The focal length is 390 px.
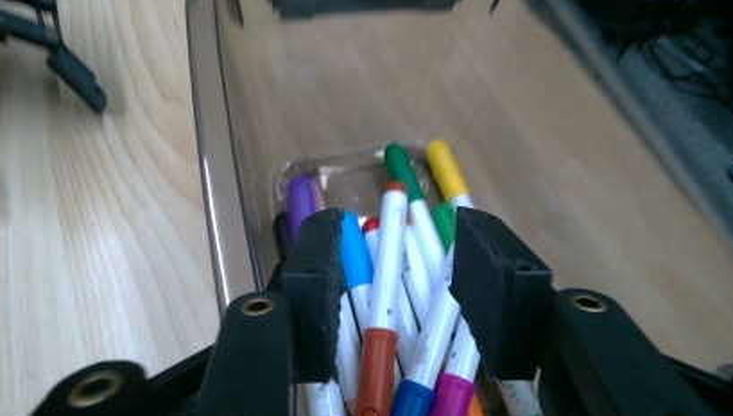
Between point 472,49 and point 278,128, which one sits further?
point 278,128

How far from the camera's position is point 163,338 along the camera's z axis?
0.674ft

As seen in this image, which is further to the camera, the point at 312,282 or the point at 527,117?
the point at 527,117

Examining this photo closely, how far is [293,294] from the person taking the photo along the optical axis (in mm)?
72

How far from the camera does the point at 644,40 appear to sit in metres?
1.470

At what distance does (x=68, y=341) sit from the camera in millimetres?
198

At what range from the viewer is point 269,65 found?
0.658 feet

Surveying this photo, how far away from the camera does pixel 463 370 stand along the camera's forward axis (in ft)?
0.616

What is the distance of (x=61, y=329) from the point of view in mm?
200

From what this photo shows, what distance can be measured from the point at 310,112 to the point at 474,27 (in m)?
0.104

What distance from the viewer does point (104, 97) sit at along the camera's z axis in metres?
0.251

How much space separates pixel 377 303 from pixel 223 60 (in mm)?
132

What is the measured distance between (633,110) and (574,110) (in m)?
0.029

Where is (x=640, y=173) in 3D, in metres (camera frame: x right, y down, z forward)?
(0.116, -0.015, 0.165)

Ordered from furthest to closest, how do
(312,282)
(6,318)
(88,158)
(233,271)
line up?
(88,158)
(6,318)
(233,271)
(312,282)

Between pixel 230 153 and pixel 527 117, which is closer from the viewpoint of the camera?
pixel 230 153

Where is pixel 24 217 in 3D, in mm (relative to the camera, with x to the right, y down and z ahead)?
(-198, 6, 223)

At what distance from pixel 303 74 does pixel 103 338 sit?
17.5 cm

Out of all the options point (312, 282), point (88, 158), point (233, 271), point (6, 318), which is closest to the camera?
point (312, 282)

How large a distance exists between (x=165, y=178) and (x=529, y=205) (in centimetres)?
23.6

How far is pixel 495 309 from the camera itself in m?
0.076

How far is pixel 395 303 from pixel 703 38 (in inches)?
79.04

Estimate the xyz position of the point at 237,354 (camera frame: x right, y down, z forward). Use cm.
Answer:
(-1.9, 2.1, 5.7)
